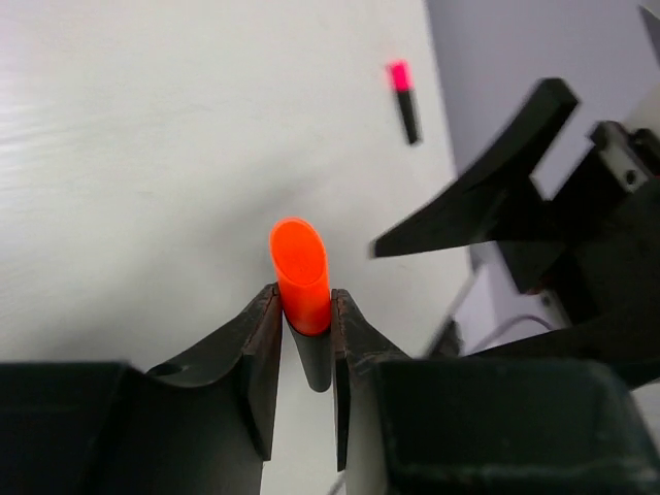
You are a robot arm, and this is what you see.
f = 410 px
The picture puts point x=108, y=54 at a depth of 23.8 centimeters.
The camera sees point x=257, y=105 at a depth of 33.1 centimeters.
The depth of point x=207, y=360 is 8.1 centimeters.
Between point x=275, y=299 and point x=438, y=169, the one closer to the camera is point x=275, y=299.
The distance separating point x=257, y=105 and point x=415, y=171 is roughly 29.0 centimeters.
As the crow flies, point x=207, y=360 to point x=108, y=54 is 23.4 centimeters.
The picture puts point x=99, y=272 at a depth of 23.6 centimeters.
